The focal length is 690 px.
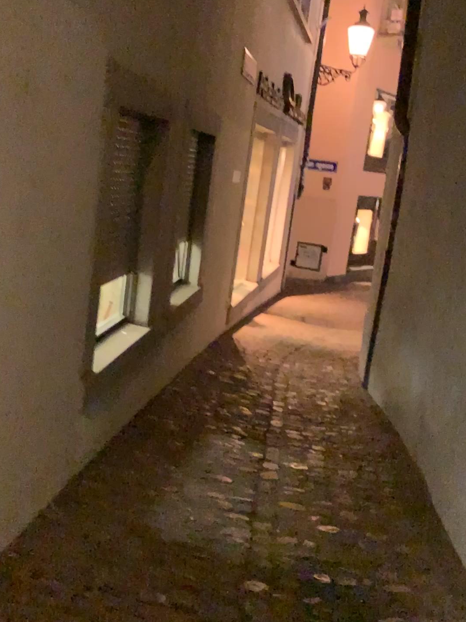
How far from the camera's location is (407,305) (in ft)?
15.0

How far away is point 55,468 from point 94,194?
1.13 m

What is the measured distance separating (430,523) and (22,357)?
74.4 inches

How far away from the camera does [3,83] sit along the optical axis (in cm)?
186

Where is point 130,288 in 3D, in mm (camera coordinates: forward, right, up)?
(3755, -558, 121)

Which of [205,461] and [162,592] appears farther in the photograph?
[205,461]

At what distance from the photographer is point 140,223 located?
373cm

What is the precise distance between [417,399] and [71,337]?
2080 mm

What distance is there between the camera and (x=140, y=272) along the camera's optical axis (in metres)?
3.85

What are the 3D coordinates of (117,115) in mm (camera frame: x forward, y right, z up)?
(3213, -546, 920)

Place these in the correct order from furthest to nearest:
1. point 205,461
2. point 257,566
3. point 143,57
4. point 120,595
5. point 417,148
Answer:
1. point 417,148
2. point 205,461
3. point 143,57
4. point 257,566
5. point 120,595

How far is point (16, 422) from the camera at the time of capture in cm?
237

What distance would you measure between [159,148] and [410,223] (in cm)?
184

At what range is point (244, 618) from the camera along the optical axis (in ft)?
7.47

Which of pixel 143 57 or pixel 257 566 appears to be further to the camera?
pixel 143 57

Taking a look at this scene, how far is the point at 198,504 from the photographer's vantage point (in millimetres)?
3013

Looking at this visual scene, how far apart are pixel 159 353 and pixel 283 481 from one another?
4.61 ft

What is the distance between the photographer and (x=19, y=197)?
6.86 ft

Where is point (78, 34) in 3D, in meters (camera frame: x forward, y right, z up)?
(2.33, -0.53, 0.95)

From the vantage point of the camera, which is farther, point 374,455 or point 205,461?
point 374,455

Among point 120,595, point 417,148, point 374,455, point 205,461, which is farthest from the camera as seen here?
point 417,148

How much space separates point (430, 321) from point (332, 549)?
1625mm

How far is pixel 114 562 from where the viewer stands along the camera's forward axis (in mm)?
2442
